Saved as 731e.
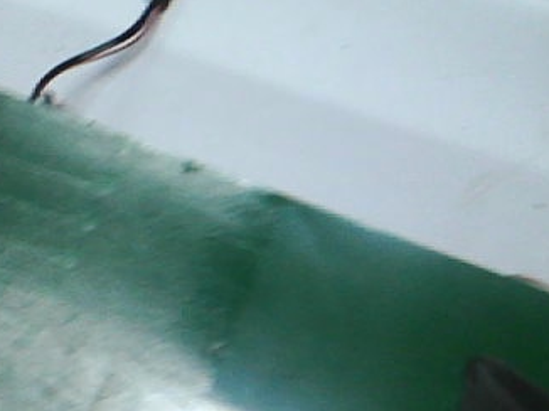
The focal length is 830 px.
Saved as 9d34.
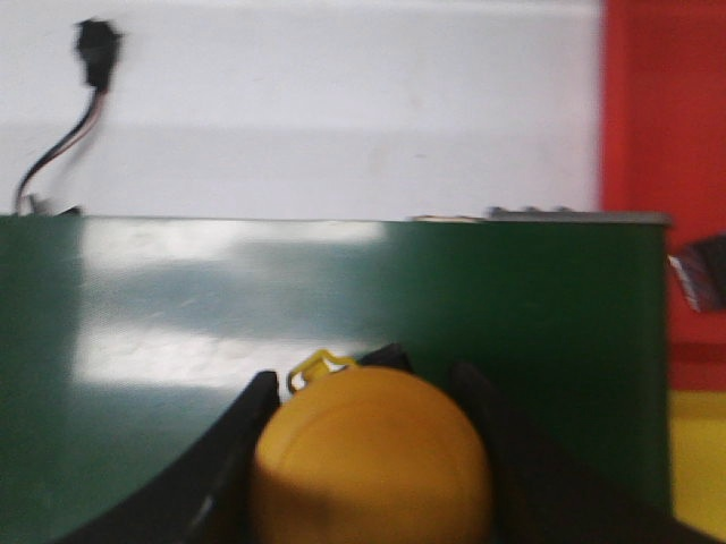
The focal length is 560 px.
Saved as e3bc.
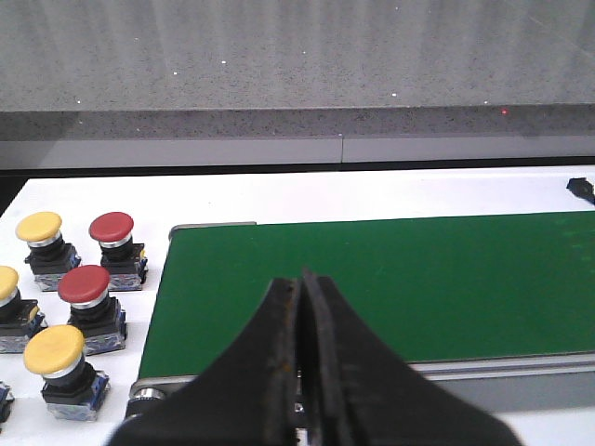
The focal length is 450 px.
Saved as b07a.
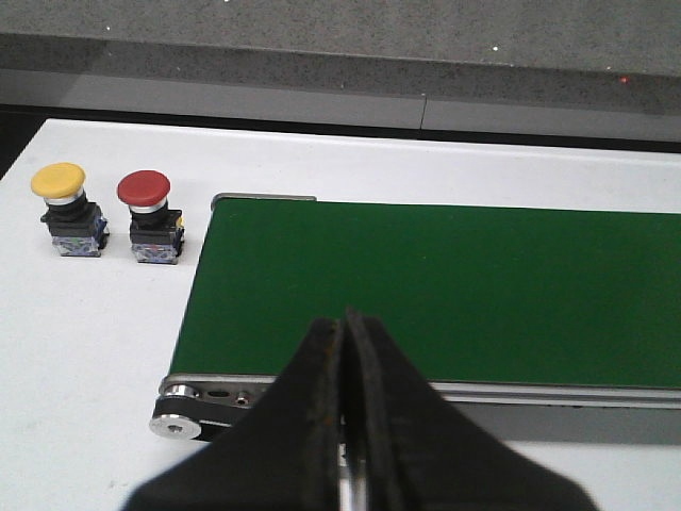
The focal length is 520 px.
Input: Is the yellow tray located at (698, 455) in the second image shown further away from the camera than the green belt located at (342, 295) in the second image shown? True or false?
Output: true
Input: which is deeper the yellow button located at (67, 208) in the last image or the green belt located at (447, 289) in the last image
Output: yellow button
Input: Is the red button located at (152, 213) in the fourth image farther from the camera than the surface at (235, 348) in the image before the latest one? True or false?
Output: true
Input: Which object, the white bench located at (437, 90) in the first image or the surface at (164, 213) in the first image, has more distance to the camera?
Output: white bench located at (437, 90) in the first image
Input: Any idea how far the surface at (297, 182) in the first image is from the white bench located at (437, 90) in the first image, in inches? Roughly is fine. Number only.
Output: 3
